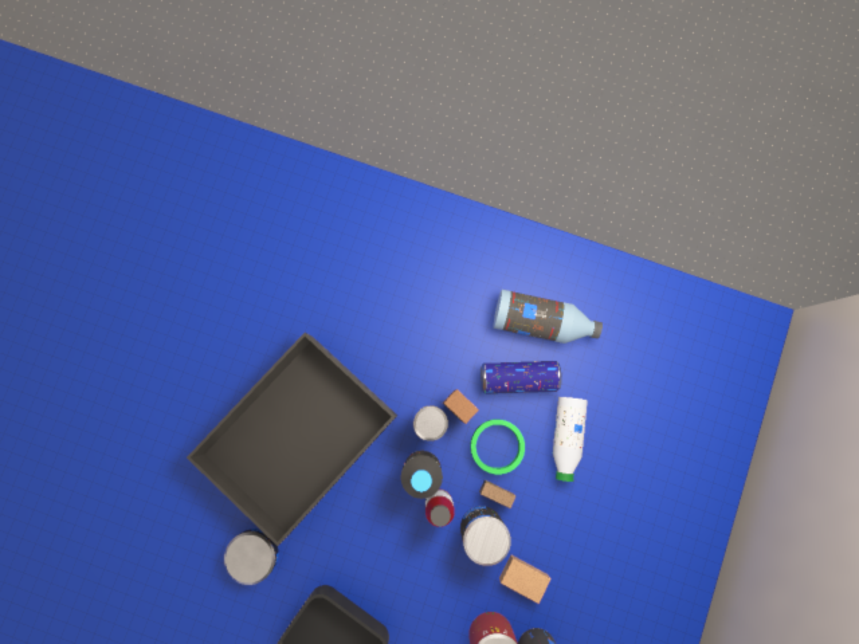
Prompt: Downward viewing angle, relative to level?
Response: 83 degrees

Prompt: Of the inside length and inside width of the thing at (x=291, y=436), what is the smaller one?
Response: 198 millimetres

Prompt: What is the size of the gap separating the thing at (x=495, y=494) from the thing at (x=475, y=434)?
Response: 16 millimetres

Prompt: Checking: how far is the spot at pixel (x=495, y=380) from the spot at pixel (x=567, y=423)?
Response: 140 millimetres

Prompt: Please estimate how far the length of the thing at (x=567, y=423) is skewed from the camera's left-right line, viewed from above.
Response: 82 degrees

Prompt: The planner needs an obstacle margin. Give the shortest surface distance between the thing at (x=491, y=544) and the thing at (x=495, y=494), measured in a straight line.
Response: 17 millimetres

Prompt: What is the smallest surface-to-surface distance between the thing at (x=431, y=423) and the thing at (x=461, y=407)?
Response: 11 millimetres

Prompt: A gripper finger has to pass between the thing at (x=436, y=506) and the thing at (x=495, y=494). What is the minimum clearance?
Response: 49 millimetres

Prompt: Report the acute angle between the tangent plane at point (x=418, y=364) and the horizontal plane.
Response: 0 degrees

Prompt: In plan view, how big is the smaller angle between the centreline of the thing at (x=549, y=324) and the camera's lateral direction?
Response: 12 degrees

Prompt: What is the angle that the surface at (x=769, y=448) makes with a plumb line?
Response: 0 degrees

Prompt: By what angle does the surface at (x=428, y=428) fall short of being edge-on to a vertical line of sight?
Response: 89 degrees

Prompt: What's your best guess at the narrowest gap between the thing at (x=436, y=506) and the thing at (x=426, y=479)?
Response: 7 millimetres

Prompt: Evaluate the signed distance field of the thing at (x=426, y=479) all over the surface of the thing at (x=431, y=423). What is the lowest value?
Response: 26 millimetres

